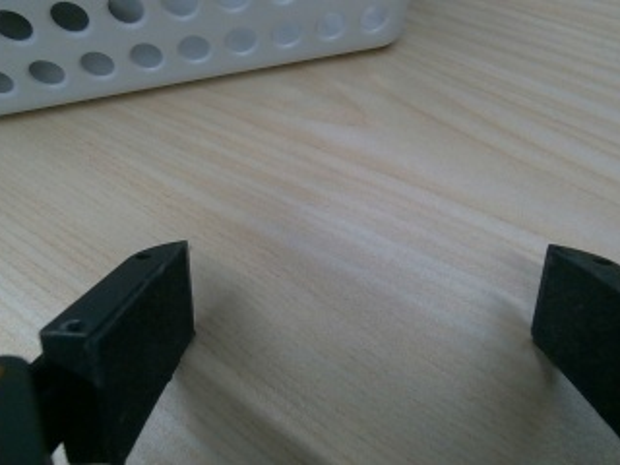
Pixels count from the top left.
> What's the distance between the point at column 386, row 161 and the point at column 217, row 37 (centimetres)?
6.6 centimeters
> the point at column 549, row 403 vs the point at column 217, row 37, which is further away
the point at column 217, row 37
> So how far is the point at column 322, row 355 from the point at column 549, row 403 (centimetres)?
5.2 centimeters
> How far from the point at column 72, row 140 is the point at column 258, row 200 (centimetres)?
6.4 centimeters
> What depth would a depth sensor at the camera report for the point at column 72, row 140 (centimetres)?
13.3 centimeters
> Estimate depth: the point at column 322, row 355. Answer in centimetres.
10.0 centimeters
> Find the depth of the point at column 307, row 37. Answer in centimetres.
14.0 centimeters
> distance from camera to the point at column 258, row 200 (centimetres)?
12.1 centimeters
